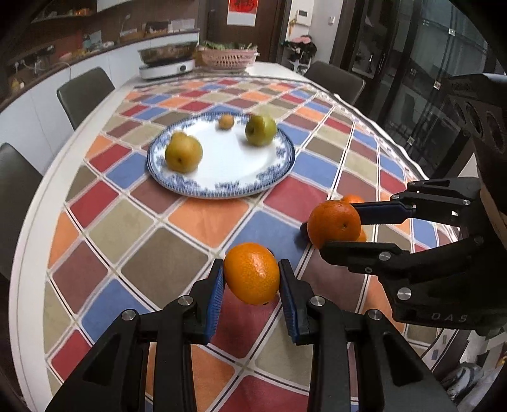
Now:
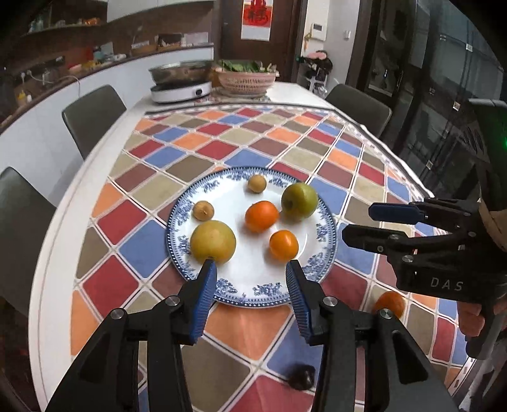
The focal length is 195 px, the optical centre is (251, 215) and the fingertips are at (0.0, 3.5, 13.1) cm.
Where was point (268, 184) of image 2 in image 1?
[236, 123]
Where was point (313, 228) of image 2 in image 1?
[273, 149]
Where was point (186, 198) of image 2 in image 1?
[166, 133]
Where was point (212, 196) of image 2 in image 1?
[188, 132]
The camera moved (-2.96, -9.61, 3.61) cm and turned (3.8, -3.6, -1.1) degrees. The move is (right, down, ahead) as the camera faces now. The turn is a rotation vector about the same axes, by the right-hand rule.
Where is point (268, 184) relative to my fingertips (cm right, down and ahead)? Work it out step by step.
Same point in image 1: (236, 123)
Lens distortion: too large to triangulate
Estimated depth ≈ 30.2 cm
Right of the camera = (x - centre x) × depth / focal length = (268 - 251) × 30.2 / 195 = 2.6 cm
Down from the camera = (y - centre y) × depth / focal length = (184 - 215) × 30.2 / 195 = -4.8 cm
From the fingertips = (right, down, depth) - fingertips = (2.6, -4.8, 30.2) - (0.0, 3.5, 13.1) = (2.6, -8.3, 17.1) cm
Is that point where the fingertips would close? no
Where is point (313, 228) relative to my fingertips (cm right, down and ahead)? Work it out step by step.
Same point in image 1: (273, 149)
Lens distortion: small
Without the rotation = (273, 149) rotated by (-3.8, 3.6, 1.1) degrees = (286, 163)
Shift in y = 163 - 228 = -65 px
Pixels from centre = 163 - 215 = -52 px
Depth = (focal length × move down - pixels from centre × move ahead) / shift = (195 × (-9.61) - (-52) × 3.61) / (-65) = (-1873.95 - (-187.72)) / (-65) = -1686.23 / (-65) = 25.9 cm
Right of the camera ≈ 8.6 cm
Down from the camera ≈ 1.7 cm
From the fingertips = (right, down, depth) - fingertips = (8.6, 1.7, 25.9) - (0.0, 3.5, 13.1) = (8.6, -1.8, 12.8) cm
Is that point where the fingertips would close? no
